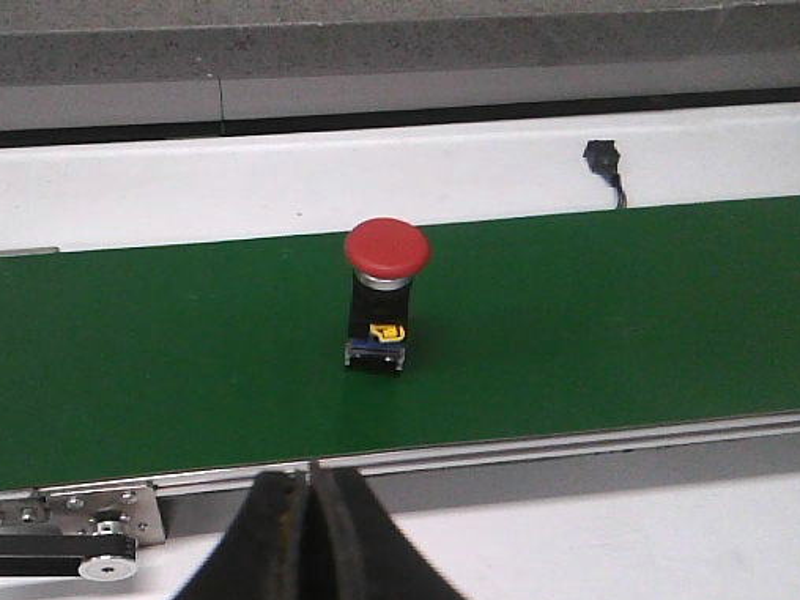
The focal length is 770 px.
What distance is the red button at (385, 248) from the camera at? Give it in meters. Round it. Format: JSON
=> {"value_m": 0.35}
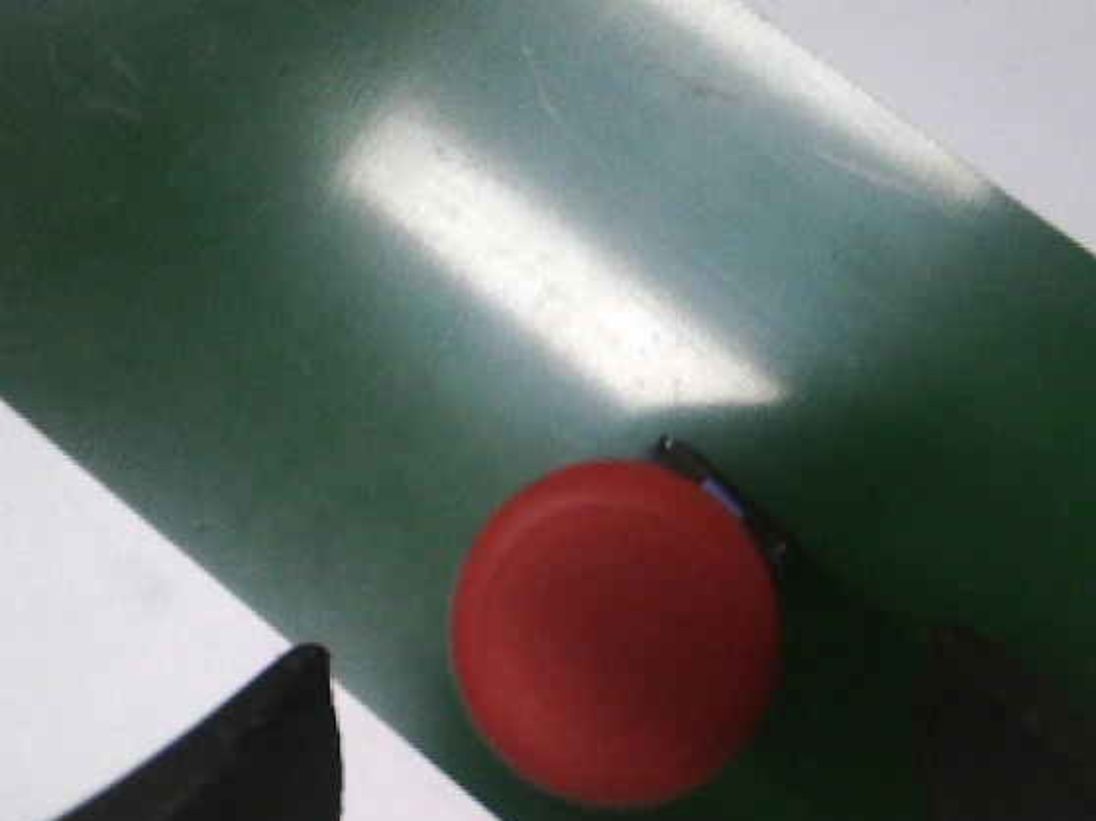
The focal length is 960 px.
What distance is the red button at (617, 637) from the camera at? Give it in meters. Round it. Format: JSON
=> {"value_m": 0.12}
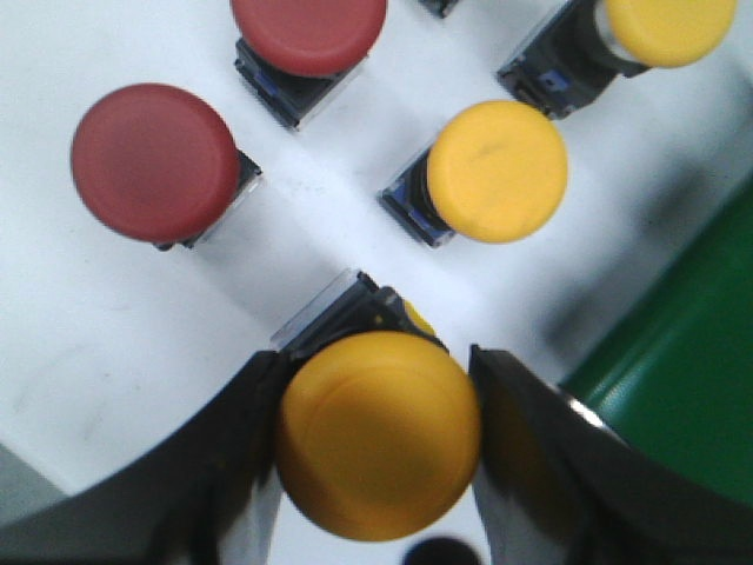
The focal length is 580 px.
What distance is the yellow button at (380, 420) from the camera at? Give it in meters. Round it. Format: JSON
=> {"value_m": 0.10}
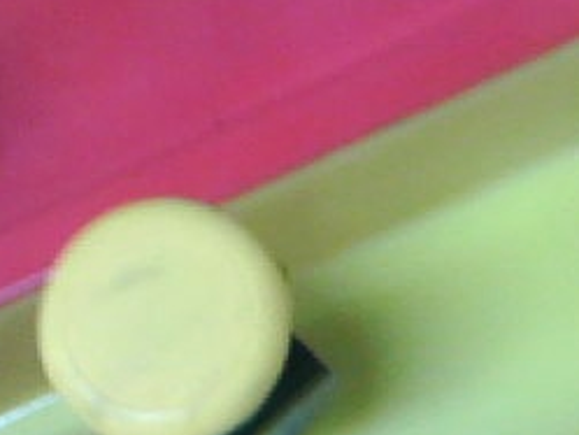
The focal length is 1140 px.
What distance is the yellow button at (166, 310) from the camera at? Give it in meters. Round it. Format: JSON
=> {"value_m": 0.17}
